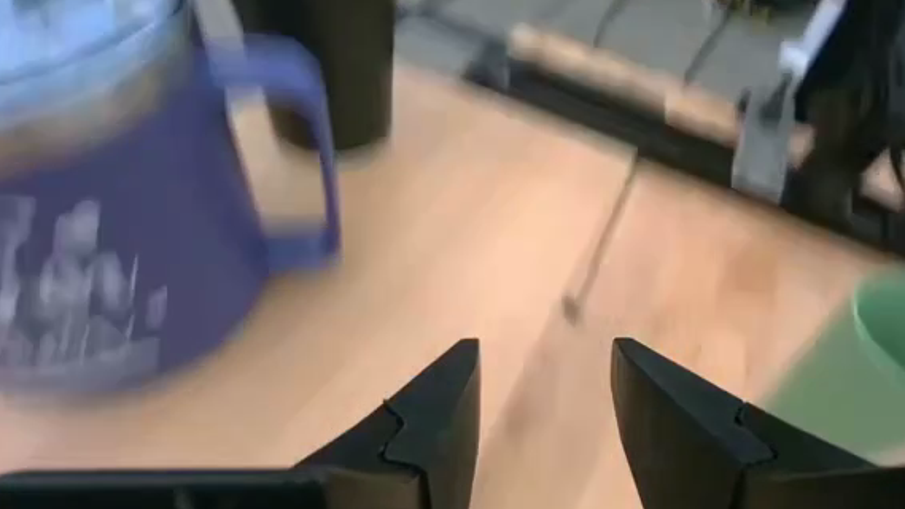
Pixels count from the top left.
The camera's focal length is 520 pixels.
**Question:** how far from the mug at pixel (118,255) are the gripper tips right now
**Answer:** The fingertips are 0.121 m from the mug at pixel (118,255).

